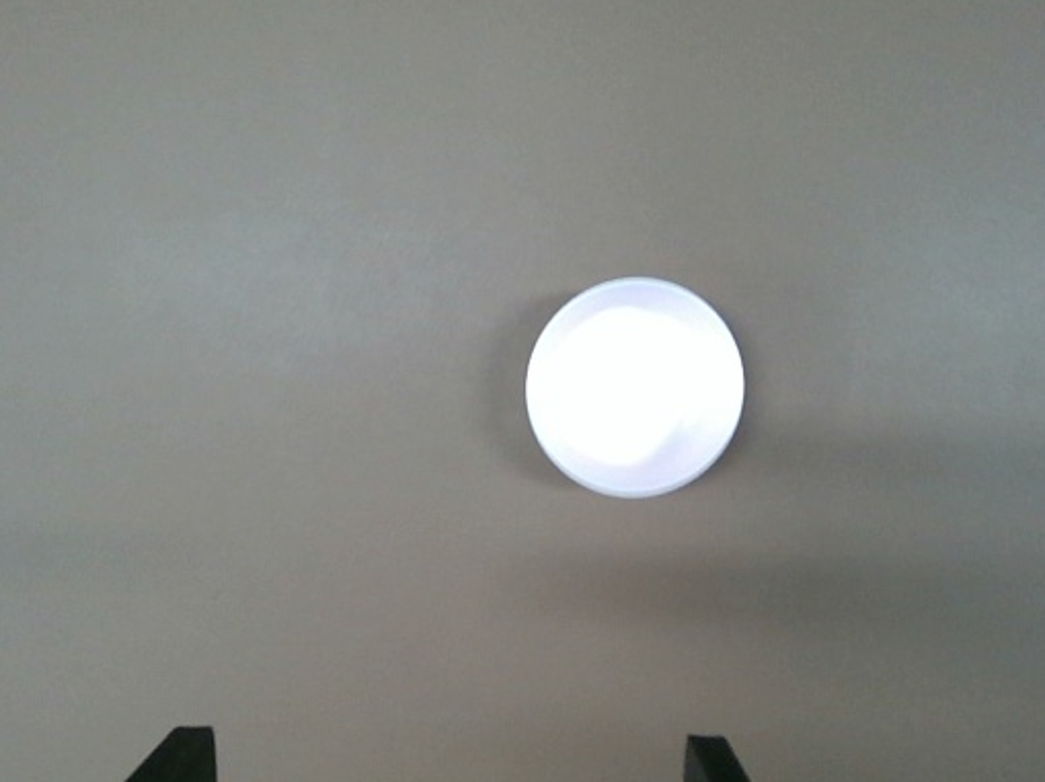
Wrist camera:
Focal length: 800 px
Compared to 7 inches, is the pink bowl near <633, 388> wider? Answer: nope
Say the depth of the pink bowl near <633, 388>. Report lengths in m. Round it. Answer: Approximately 0.47 meters.
